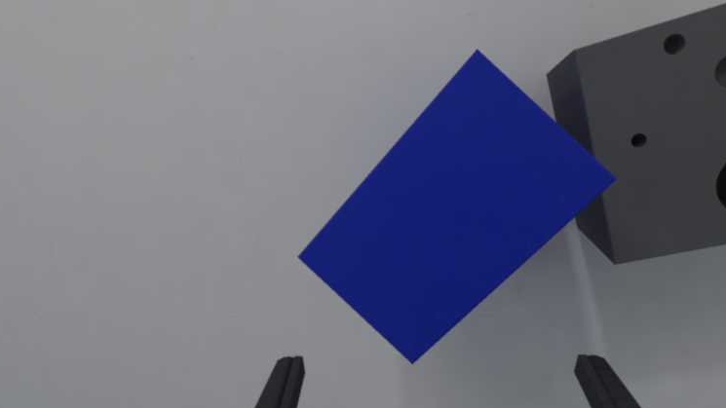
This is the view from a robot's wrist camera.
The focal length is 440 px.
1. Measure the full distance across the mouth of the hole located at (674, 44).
0.3 in.
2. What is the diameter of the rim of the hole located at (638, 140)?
0.2 in.
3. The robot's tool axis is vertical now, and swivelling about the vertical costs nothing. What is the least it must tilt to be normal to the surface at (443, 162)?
0 deg.
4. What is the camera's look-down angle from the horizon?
72 deg.
